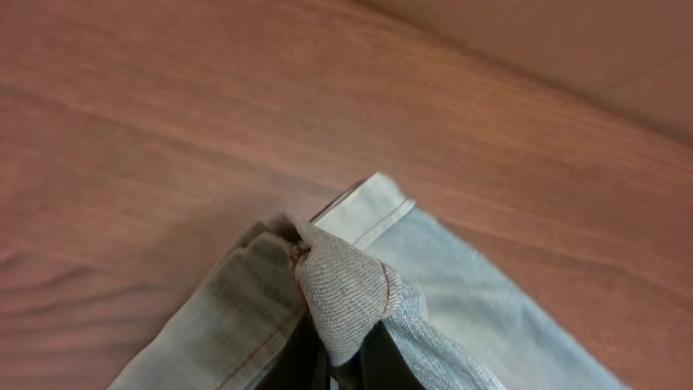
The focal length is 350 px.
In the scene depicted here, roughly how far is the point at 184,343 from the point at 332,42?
9.38 inches

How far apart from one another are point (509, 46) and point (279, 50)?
194 mm

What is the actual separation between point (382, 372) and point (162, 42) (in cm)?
26.7

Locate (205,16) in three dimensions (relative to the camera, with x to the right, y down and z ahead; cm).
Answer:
(-10.6, -13.2, 25.8)

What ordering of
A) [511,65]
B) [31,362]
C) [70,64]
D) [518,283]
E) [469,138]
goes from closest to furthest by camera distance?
[31,362], [70,64], [518,283], [469,138], [511,65]

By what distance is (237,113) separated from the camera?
0.808ft

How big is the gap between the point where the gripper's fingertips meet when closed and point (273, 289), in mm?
125

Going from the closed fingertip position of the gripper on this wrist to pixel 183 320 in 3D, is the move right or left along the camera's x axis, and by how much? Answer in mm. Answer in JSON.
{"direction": "left", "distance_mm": 94}

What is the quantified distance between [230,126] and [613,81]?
1.085 feet

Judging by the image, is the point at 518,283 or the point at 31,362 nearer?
the point at 31,362

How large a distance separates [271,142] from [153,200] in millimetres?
84

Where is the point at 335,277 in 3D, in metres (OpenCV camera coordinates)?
(-0.003, 0.020, 0.084)

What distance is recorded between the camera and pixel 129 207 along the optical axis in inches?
8.36

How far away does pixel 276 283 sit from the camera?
0.211 m

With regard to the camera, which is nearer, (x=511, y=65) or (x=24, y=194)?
(x=24, y=194)

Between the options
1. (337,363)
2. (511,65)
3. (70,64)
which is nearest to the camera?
(337,363)

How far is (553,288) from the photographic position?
280mm

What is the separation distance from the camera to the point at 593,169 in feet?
1.069

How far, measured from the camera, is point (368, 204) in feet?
0.834

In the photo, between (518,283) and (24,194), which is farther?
(518,283)

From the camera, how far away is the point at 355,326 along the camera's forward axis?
0.254 ft

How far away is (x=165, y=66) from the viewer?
0.789 ft

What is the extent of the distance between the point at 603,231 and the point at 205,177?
33.4 centimetres

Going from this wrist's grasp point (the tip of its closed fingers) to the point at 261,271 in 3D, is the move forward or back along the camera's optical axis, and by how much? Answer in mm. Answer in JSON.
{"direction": "forward", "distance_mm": 117}

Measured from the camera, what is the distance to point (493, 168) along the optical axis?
0.294 meters

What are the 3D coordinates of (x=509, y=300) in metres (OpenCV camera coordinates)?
(0.122, 0.079, 0.263)

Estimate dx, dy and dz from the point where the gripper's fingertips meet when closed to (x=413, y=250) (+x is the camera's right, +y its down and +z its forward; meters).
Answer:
(0.048, 0.006, 0.158)
